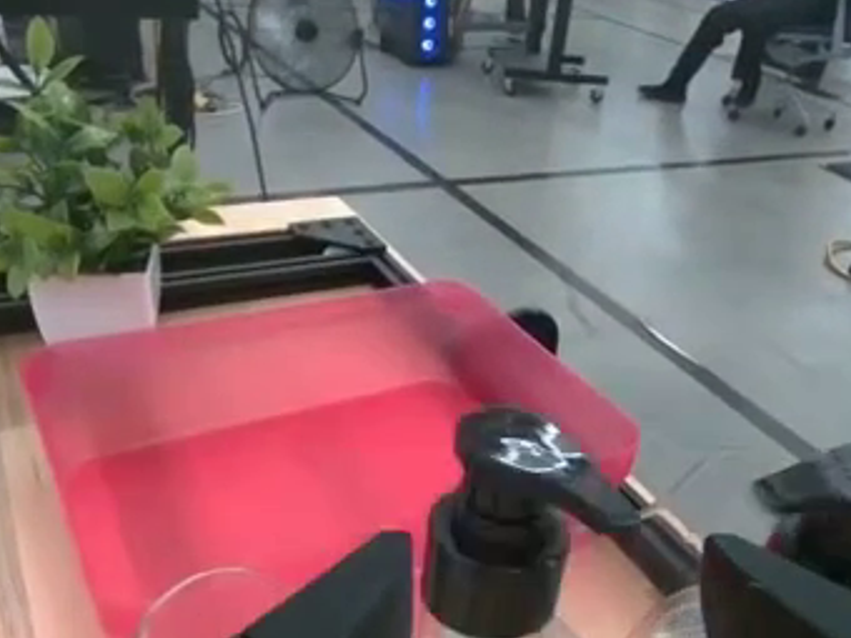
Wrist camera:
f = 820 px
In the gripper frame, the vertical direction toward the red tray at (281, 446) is down.
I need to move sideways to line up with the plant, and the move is 0.228 meters to the left.
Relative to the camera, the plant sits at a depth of 0.428 meters.
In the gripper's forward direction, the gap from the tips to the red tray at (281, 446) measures 0.335 meters.
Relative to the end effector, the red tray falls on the left.
